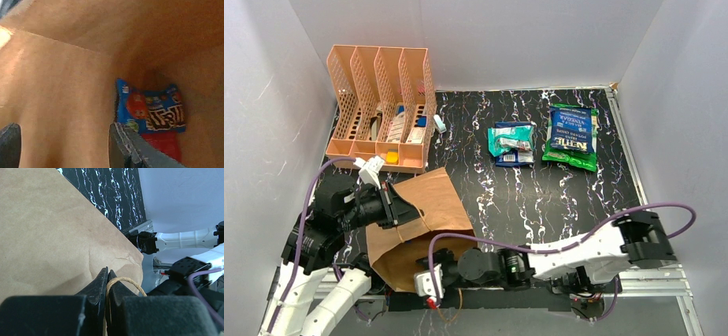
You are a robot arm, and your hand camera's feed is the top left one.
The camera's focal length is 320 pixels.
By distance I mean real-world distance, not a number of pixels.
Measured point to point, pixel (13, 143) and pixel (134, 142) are 5 cm apart.
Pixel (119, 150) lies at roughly 12 cm from the camera.
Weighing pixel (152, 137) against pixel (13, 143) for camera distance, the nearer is pixel (13, 143).
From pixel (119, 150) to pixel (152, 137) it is 15 cm.
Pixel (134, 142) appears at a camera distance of 12 cm.
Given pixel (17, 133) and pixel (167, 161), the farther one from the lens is pixel (17, 133).
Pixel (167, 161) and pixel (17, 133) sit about 7 cm from each other.
